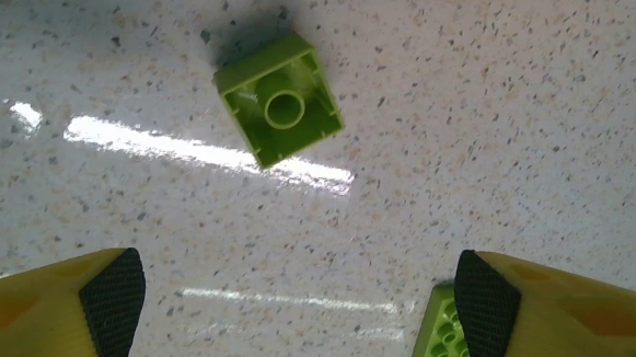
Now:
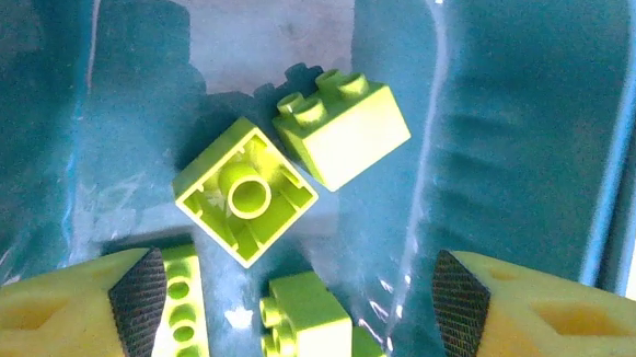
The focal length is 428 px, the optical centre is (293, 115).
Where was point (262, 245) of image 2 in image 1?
moved
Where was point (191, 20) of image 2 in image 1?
out of view
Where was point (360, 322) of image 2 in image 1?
out of view
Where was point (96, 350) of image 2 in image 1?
on the gripper
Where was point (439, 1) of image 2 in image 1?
out of view
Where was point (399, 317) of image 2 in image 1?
out of view
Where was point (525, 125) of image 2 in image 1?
out of view
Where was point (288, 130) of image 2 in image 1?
moved
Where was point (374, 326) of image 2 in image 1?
out of view
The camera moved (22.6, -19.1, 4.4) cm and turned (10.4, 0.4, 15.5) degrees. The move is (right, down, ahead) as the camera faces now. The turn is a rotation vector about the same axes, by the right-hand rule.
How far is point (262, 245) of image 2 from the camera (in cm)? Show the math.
In image 1: it moved, so can't triangulate
Depth ≈ 13.3 cm
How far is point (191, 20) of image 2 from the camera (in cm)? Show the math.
In image 1: out of view, so can't triangulate
Depth ≈ 13.6 cm
